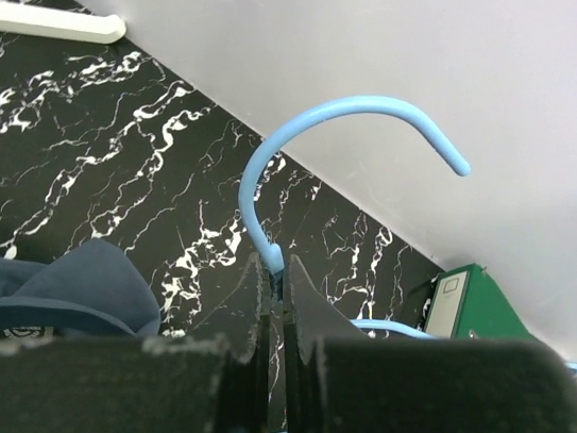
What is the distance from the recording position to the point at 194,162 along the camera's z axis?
0.548m

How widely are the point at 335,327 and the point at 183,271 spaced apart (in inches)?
16.20

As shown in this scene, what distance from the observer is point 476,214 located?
1.938 feet

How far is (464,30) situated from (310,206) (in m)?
0.297

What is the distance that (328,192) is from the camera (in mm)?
642

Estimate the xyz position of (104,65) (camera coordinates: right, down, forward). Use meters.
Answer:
(-0.246, -0.202, 0.547)

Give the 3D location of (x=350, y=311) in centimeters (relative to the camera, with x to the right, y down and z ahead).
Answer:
(8.2, 12.6, 55.9)

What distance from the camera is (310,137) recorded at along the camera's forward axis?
1.969 feet

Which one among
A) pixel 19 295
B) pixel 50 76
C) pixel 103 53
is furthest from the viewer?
pixel 103 53

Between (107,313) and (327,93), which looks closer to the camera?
(107,313)

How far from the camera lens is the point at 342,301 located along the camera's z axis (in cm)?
56.1

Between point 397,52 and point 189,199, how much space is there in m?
0.301

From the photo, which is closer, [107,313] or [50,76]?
[107,313]

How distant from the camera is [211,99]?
0.613 meters

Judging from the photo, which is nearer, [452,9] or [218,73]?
[452,9]

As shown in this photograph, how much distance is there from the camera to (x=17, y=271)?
1.262 ft

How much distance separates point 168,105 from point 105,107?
0.083m

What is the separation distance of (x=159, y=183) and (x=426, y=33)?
1.145 feet

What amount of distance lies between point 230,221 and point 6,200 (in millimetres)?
243

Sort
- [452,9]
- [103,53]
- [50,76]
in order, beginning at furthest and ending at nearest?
[103,53]
[50,76]
[452,9]

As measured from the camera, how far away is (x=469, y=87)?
46.5 cm

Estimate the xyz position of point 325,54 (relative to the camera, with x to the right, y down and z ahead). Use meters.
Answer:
(0.045, -0.195, 0.499)

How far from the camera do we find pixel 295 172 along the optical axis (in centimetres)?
62.6
